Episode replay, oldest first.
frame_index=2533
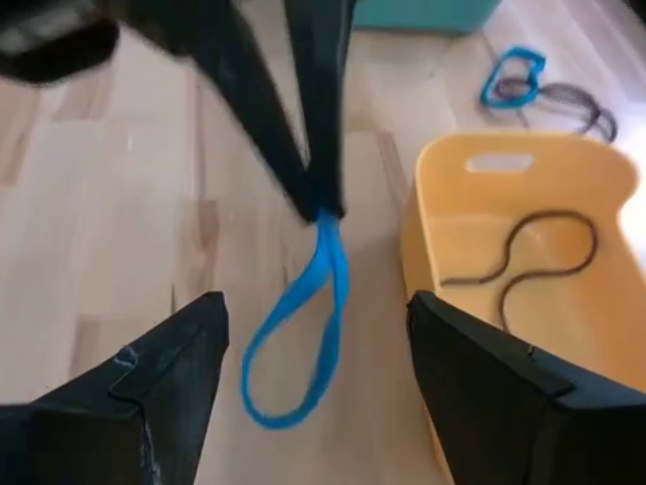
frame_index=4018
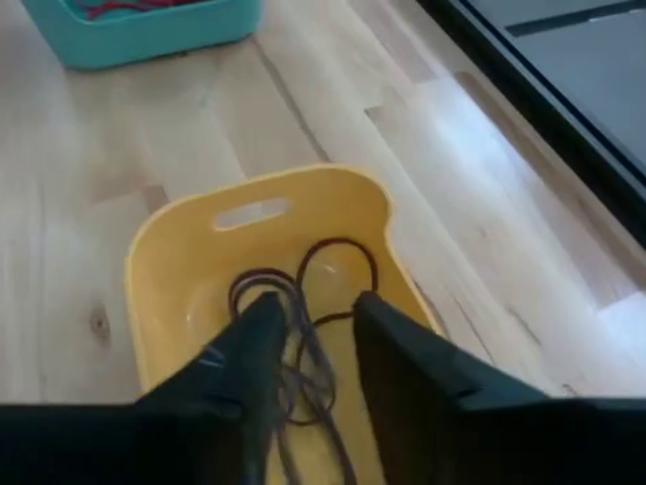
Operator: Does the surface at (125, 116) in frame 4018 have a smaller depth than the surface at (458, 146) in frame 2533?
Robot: No
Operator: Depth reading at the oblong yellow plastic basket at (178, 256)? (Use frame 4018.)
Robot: 0.171 m
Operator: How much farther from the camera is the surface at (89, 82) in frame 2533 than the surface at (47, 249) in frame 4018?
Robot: 0.066 m
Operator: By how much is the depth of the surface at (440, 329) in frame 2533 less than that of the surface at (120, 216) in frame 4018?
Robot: 0.127 m
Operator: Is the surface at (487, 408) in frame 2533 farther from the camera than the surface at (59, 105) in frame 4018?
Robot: No
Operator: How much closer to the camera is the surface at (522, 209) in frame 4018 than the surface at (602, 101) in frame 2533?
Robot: 0.062 m
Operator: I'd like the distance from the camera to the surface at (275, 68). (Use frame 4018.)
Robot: 0.287 m
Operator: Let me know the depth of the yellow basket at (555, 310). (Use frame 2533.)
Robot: 0.224 m
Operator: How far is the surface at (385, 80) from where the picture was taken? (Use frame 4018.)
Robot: 0.294 m
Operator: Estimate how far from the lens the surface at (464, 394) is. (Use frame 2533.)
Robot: 0.083 m
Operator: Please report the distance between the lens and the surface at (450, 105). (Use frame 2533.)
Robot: 0.296 m
